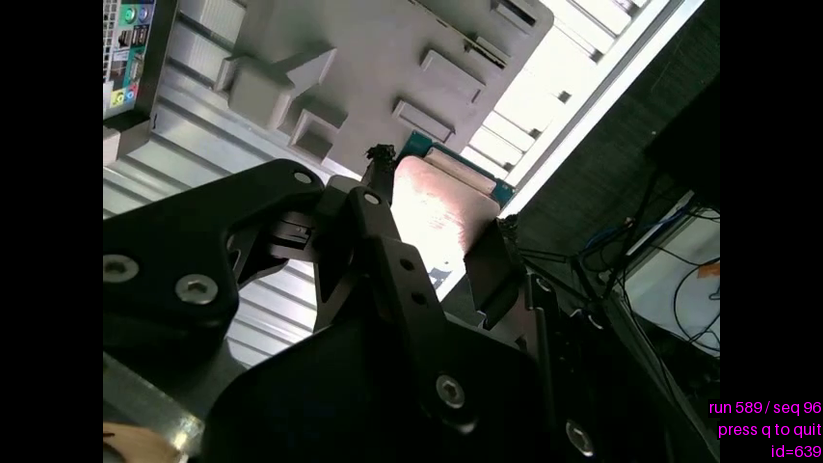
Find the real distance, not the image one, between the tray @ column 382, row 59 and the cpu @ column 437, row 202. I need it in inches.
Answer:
Looks like 9.0 inches.
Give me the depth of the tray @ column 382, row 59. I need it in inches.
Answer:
The depth is 12.8 inches.
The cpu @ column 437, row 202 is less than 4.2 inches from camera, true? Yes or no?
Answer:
no
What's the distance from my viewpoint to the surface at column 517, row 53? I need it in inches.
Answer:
12.4 inches from the camera.
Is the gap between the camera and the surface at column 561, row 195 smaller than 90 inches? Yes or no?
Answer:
yes
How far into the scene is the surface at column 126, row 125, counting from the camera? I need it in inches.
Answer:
Looks like 12.8 inches.
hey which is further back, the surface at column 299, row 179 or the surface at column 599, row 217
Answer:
My answer is the surface at column 599, row 217.
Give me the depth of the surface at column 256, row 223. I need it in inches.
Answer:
I'd estimate 3.5 inches.
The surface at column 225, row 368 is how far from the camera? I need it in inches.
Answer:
2.5 inches, roughly.
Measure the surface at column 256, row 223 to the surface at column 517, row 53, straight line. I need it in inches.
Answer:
I get 11.7 inches.
